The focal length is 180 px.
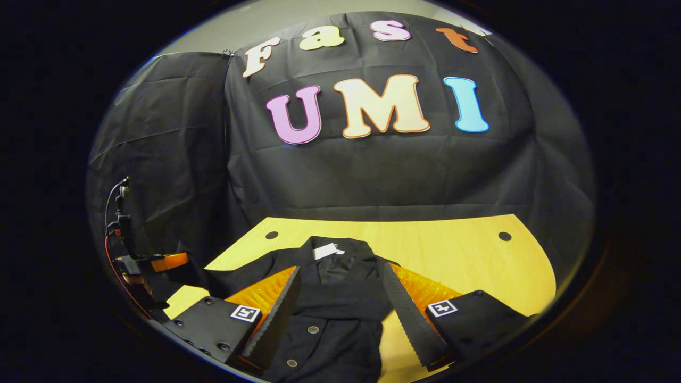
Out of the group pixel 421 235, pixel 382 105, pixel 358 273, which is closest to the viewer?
pixel 358 273

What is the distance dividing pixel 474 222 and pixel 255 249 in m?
0.760

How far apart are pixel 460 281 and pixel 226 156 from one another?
3.966 feet

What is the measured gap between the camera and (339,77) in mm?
551

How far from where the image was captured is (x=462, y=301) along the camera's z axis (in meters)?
0.065

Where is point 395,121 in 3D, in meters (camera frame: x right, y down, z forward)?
(0.221, -0.381, 0.575)

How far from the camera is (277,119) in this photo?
0.720 m

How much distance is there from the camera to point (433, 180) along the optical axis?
2.109ft

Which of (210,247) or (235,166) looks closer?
(210,247)

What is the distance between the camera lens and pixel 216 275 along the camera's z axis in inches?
15.35

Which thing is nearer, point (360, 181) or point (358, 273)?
point (358, 273)

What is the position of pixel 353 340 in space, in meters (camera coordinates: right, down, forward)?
(0.029, 0.272, 0.228)

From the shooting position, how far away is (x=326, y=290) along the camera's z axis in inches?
13.69

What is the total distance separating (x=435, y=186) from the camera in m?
0.652

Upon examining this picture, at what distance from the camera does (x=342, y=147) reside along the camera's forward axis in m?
0.697

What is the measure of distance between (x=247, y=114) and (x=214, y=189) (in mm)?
503

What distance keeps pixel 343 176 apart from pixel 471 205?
0.614m

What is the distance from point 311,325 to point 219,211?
85.8cm

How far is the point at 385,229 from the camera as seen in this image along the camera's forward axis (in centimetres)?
55.7

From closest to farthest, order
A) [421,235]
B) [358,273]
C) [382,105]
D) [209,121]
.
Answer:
[358,273] < [421,235] < [382,105] < [209,121]

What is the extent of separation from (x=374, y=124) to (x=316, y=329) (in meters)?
0.748

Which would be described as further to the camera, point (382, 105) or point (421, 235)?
point (382, 105)

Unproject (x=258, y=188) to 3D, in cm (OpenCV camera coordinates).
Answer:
(-45.1, -12.9, 93.1)
